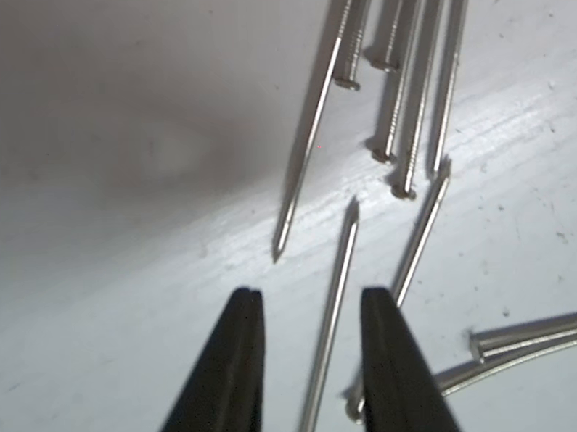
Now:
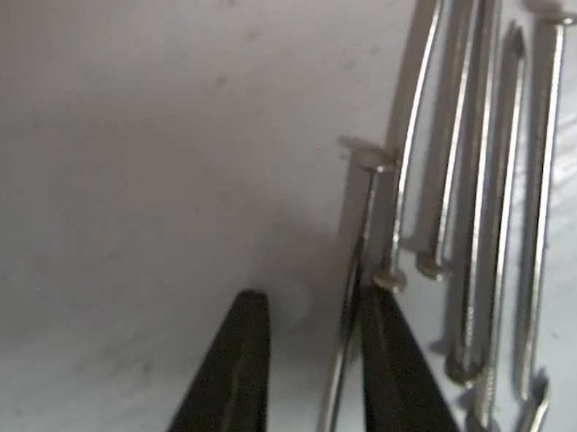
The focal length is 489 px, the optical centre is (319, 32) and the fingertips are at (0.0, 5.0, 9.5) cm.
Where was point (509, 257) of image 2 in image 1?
[434, 68]
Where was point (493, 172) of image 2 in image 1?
[430, 4]
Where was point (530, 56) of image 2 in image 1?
out of view
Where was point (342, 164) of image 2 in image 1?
out of view
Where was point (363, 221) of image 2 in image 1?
[338, 30]
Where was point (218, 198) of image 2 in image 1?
[236, 4]
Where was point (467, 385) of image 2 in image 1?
[395, 164]
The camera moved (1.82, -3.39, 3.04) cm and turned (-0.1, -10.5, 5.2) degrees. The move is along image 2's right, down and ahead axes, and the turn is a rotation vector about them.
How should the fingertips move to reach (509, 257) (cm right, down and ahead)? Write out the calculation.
Same point in image 1: (434, 68)
Lens distortion: small
With the camera's turn undone = (434, 68) rotated by (0.1, 10.5, -5.2) degrees = (537, 54)
Disparity in y = 54 − 257 = -203 px
Pixels from centre = 54 − 32 = 22 px
Depth = (focal length × move down − pixels from centre × move ahead) ÷ disparity = (489 × (-3.39) − 22 × 3.04) ÷ (-203) = (-1657.71 − 66.88) ÷ (-203) = -1724.59 ÷ (-203) = 8.5 cm
Right of the camera ≈ 3.3 cm
Down from the camera ≈ 3.7 cm
Offset = (right, down, depth) − fingertips = (3.3, 3.7, 8.5) − (0.0, 5.0, 9.5) = (3.3, -1.3, -1.0) cm
Is that point where the fingertips would close? maybe
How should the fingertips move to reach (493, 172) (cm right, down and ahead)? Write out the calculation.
Same point in image 1: (430, 4)
Lens distortion: small
With the camera's turn undone = (430, 4) rotated by (0.1, 10.5, -5.2) degrees = (526, -13)
Disparity in y = -13 − 172 = -185 px
Pixels from centre = -13 − 32 = -45 px
Depth = (focal length × move down − pixels from centre × move ahead) ÷ disparity = (489 × (-3.39) − (-45) × 3.04) ÷ (-185) = (-1657.71 − (-136.8)) ÷ (-185) = -1520.91 ÷ (-185) = 8.2 cm
Right of the camera ≈ 2.9 cm
Down from the camera ≈ 2.2 cm
Offset = (right, down, depth) − fingertips = (2.9, 2.2, 8.2) − (0.0, 5.0, 9.5) = (2.9, -2.8, -1.3) cm
Is that point where the fingertips would close? no
